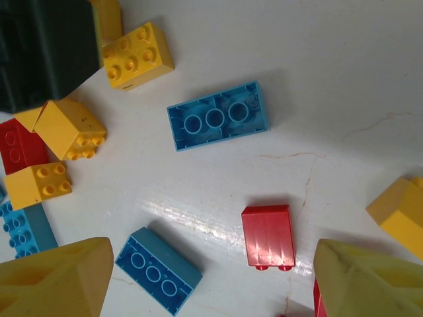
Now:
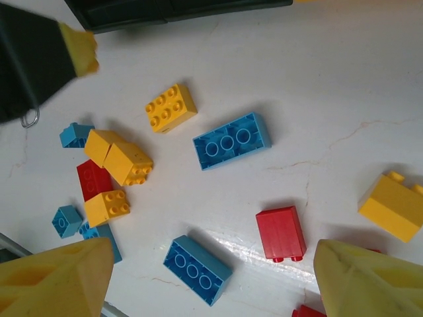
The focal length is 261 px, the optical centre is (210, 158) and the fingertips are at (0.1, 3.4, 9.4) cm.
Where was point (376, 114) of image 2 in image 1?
[408, 104]
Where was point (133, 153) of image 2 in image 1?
[79, 117]
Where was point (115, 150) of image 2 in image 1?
[53, 111]
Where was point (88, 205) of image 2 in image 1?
[11, 181]
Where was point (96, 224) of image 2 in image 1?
[24, 207]
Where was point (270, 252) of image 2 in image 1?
[254, 259]
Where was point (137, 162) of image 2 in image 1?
[85, 129]
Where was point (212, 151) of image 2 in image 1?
[192, 127]
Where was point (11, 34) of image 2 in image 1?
out of view
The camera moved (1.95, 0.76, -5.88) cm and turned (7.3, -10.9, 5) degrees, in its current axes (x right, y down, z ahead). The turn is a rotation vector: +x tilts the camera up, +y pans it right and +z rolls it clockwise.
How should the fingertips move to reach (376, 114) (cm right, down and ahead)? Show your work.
In image 1: (408, 104)
Lens distortion: small
Corrected for the turn = (408, 104) rotated by (-7.3, 10.9, -5) degrees = (488, 109)
Shift in x = 488 - 376 = 112 px
Pixels from centre = 488 - 210 = 278 px
Depth = (focal length · move right - pixels from centre · move ahead) / shift = (261 · 1.95 - 278 · (-5.88)) / 112 = (508.95 - (-1634.64)) / 112 = 2143.59 / 112 = 19.1 cm
Right of the camera ≈ 12.3 cm
Down from the camera ≈ -3.3 cm
From the fingertips = (right, down, depth) - fingertips = (12.3, -3.3, 19.1) - (0.1, 3.4, 9.4) = (12.2, -6.7, 9.7) cm
If I closed now, would that point be between the fingertips? no
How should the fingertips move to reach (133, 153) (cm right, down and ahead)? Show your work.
In image 1: (79, 117)
Lens distortion: small
Corrected for the turn = (79, 117) rotated by (-7.3, 10.9, -5) degrees = (136, 161)
Shift in y = 161 - 153 = 8 px, too small to triangulate
Estimated depth ≈ 28.9 cm
Right of the camera = (x - centre x) · depth / focal length = (133 - 210) · 28.9 / 261 = -8.5 cm
Down from the camera = (y - centre y) · depth / focal length = (153 - 158) · 28.9 / 261 = -0.6 cm
From the fingertips = (right, down, depth) - fingertips = (-8.5, -0.6, 28.9) - (0.1, 3.4, 9.4) = (-8.6, -4.0, 19.5) cm
If I closed now, would that point be between the fingertips? no
